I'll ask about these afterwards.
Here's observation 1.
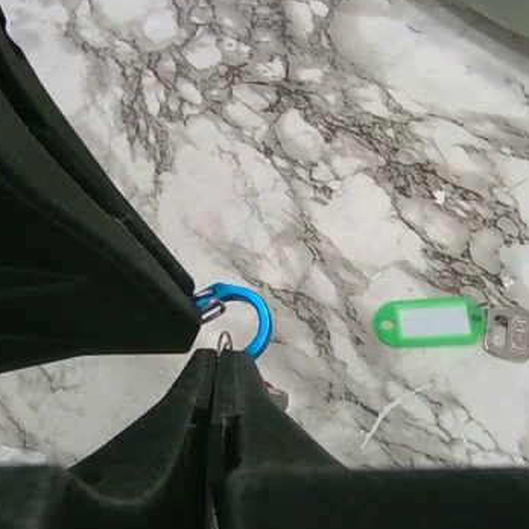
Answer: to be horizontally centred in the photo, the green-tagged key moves left.
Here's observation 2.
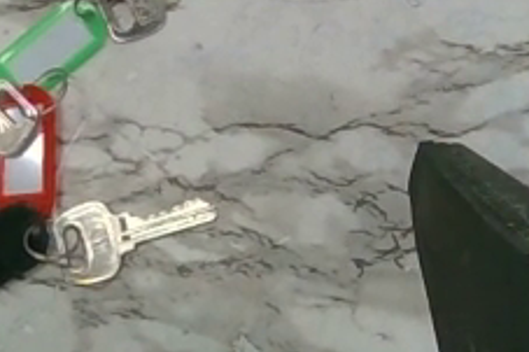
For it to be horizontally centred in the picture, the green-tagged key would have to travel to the right.
